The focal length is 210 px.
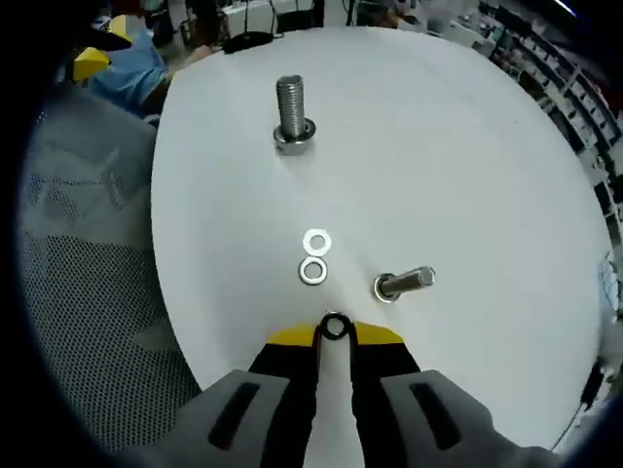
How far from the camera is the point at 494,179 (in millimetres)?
171

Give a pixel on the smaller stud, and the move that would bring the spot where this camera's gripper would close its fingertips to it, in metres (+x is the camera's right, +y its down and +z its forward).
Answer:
[402, 284], offset (0.025, -0.030, -0.035)

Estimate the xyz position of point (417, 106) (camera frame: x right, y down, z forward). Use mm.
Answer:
(113, -157, 204)

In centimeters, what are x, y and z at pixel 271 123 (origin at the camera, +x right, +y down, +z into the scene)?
(-5.7, -11.1, 18.3)

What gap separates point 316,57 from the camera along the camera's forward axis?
0.250 meters

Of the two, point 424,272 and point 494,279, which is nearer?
point 424,272

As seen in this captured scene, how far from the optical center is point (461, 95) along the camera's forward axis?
0.773ft

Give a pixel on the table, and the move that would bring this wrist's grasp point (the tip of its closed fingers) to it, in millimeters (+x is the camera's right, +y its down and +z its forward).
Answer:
(467, 146), offset (154, -156, 57)

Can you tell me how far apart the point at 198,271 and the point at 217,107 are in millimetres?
203

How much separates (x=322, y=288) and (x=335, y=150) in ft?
0.378

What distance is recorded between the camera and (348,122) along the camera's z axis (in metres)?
0.185

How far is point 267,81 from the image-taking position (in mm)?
217

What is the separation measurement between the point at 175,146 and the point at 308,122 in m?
0.161

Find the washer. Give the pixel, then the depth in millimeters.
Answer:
(333, 327), 122 millimeters

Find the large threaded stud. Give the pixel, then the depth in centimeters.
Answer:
(291, 109), 12.9 centimeters

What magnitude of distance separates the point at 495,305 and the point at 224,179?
0.261 meters

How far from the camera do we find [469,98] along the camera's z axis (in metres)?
0.234

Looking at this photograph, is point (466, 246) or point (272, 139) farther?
point (272, 139)

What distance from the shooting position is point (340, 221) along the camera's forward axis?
0.147 meters

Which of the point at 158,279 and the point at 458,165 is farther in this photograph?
the point at 458,165

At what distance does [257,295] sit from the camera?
0.128m
